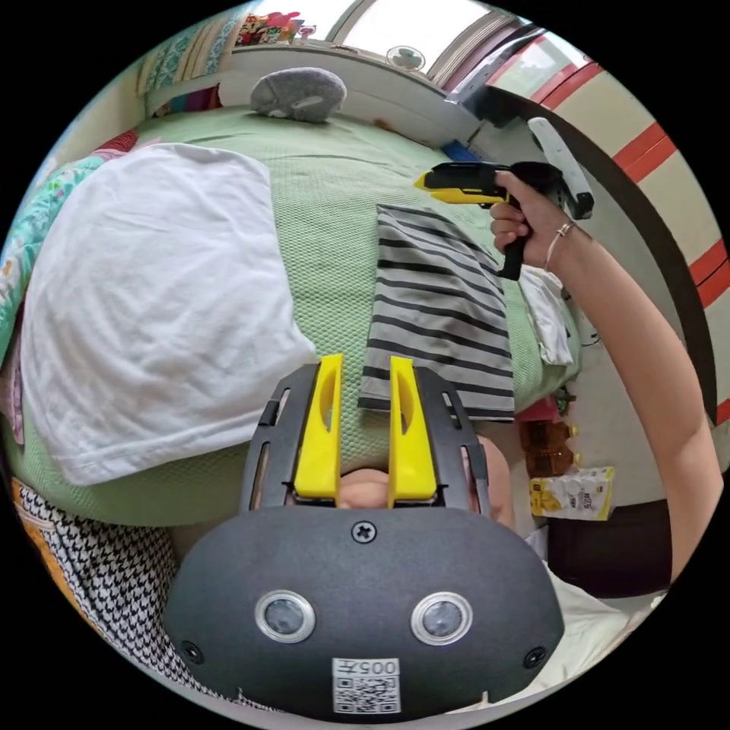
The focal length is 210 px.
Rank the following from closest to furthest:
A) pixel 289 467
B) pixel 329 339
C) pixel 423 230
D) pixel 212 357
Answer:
1. pixel 289 467
2. pixel 212 357
3. pixel 329 339
4. pixel 423 230

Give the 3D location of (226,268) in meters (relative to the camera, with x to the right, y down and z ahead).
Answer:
(-0.140, -0.101, 0.169)

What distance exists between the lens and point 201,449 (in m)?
0.143

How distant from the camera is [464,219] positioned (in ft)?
1.902

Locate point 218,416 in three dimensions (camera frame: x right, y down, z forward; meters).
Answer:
(-0.129, 0.040, 0.154)

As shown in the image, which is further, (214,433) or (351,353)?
(351,353)

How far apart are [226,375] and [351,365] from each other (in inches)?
6.35

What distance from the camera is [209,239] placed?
0.532ft

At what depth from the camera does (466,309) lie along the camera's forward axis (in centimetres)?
35.7

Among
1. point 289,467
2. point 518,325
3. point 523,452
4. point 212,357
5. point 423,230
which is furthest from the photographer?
point 523,452

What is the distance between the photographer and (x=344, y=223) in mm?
352

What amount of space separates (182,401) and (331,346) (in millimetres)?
190

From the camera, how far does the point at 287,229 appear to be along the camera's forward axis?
0.297 m

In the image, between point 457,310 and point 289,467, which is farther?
point 457,310

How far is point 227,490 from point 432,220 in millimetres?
586

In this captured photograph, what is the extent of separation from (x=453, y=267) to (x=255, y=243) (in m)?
0.339

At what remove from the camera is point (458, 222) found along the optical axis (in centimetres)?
54.5

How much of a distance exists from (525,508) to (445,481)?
1.740 meters

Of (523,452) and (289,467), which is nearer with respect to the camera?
(289,467)

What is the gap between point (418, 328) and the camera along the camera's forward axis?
319mm

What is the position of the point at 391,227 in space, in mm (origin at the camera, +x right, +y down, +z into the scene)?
(43, -261, 340)

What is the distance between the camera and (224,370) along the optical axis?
15.6cm

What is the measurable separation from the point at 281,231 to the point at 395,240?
0.197m
